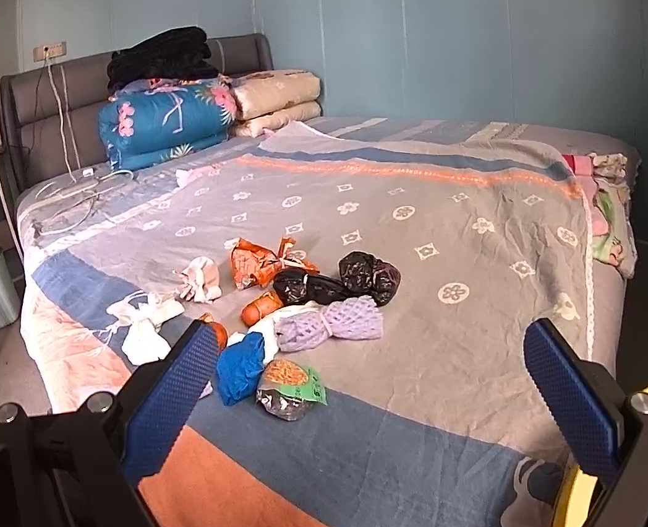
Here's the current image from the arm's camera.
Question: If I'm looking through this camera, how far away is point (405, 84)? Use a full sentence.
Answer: From the lens, point (405, 84) is about 1.84 m away.

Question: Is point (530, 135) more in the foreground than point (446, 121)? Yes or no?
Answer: yes

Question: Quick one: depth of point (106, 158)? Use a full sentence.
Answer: In this image, the depth of point (106, 158) is roughly 1.81 m.

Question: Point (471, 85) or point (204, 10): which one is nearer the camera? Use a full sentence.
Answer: For point (471, 85) versus point (204, 10), closer to the camera is point (471, 85).

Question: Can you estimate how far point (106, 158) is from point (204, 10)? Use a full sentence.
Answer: Measured point to point, point (204, 10) and point (106, 158) are 1.23 m apart.

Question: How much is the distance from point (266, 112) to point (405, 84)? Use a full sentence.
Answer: As the crow flies, point (266, 112) to point (405, 84) is 0.76 m.

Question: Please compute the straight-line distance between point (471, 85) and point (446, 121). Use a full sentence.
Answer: A straight line from point (471, 85) to point (446, 121) would be 0.23 m long.

